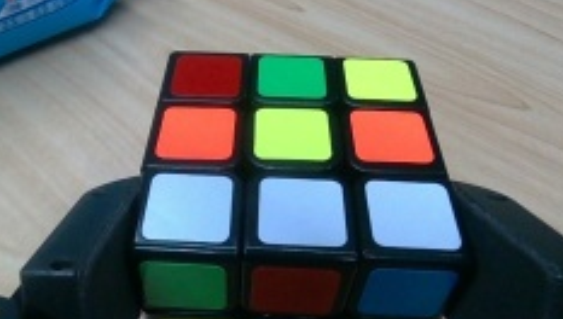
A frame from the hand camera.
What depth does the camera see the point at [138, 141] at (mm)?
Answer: 176
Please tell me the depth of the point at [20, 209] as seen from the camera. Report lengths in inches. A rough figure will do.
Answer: 6
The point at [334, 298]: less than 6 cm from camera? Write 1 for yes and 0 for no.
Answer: 0
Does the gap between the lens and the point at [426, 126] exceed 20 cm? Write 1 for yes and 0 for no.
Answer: 0
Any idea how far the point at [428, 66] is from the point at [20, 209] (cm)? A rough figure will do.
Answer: 16
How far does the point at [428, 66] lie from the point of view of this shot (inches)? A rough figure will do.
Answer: 8
